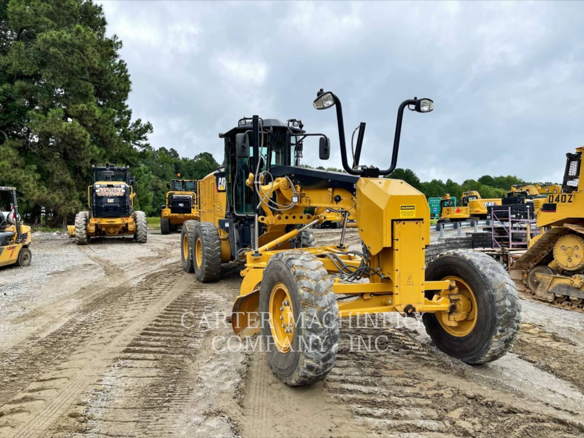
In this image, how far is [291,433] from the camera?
304cm

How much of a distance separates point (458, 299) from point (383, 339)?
44.7 inches

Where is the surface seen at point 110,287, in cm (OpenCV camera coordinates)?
(-343, 130, 825)

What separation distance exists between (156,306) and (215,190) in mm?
3306

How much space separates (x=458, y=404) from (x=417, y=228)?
1419 mm

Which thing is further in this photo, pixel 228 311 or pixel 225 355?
pixel 228 311

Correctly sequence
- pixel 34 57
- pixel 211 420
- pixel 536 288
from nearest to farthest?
1. pixel 211 420
2. pixel 536 288
3. pixel 34 57

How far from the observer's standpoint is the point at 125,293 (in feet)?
25.1

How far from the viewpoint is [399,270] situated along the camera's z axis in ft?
12.2

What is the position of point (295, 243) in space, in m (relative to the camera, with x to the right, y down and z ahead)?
(0.06, 0.40, 7.29)

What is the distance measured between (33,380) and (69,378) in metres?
0.32

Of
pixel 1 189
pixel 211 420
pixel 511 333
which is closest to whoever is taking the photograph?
pixel 211 420

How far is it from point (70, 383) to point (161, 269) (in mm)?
6663

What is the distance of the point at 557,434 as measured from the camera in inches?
120

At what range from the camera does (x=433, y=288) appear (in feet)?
13.2

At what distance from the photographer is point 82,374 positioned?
159 inches

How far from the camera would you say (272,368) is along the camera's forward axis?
12.8 ft

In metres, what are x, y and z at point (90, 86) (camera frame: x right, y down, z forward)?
(-10.53, -6.91, 22.83)

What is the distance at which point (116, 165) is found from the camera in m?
24.6

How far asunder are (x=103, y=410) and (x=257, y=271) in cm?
197

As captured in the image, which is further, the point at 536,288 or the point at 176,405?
the point at 536,288

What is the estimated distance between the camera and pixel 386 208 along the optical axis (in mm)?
3650

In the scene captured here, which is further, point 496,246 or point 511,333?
point 496,246
